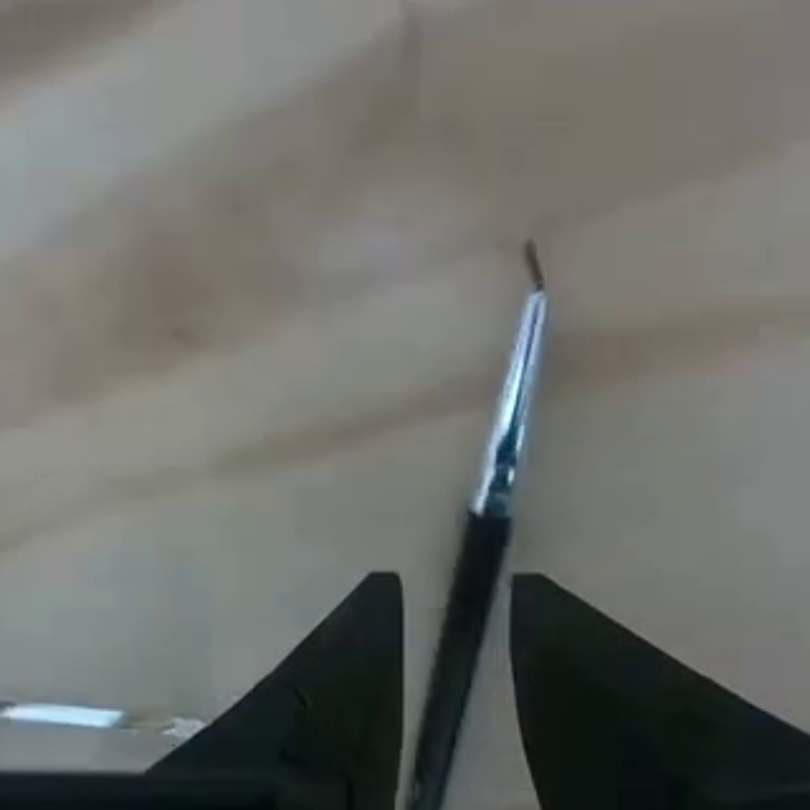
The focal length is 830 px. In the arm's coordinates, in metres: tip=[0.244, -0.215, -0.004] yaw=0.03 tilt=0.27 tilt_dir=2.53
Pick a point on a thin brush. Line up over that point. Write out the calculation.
Thin brush: at (489, 482)
Spot straight below the gripper: (464, 577)
Error right in the picture: about 0.003 m
Error up in the picture: about 0.014 m
Picture right, in the arm's axes = (cos(yaw), sin(yaw)) = (cos(0.03), sin(0.03)) = (1.000, 0.030)
Picture up, in the arm's axes = (-sin(yaw), cos(yaw)) = (-0.030, 1.000)
Move = error right * picture right + error up * picture up = 0.003 * (1.000, 0.030) + 0.014 * (-0.030, 1.000) = (0.003, 0.014) m
Goal = tip + move = (0.244, -0.215) + (0.003, 0.014) = (0.247, -0.201) m
Length of the move = sqrt(0.003^2 + 0.014^2) = 0.014 m
Lined up to begin with (within 0.02 m)? 0.014 < 0.02, so yes
